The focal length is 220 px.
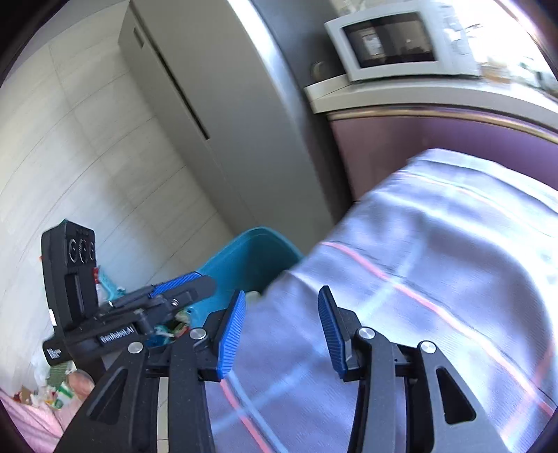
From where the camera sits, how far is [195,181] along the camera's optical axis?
127.0cm

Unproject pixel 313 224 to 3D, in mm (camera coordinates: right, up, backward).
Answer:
(126, 66, -816)

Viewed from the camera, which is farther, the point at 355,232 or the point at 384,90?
the point at 384,90

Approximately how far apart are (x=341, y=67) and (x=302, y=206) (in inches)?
22.16

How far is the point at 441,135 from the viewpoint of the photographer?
34.4 centimetres

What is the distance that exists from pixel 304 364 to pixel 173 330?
1.368 meters

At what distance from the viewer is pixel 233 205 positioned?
1167 millimetres

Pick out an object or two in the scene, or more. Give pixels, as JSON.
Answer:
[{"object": "white microwave", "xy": [394, 38]}]

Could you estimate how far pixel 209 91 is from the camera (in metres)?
0.582

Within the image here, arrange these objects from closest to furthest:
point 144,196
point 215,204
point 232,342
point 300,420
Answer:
1. point 232,342
2. point 300,420
3. point 144,196
4. point 215,204

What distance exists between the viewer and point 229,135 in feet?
2.344

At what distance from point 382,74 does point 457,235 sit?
2.063 feet

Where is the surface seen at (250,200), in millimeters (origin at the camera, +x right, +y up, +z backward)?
(-144, 192, -1001)

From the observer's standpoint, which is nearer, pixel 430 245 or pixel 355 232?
pixel 430 245

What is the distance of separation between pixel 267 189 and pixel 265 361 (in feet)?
2.466

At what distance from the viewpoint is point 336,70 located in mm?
551

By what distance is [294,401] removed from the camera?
0.395 ft

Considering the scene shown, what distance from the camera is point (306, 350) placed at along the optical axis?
0.145 metres
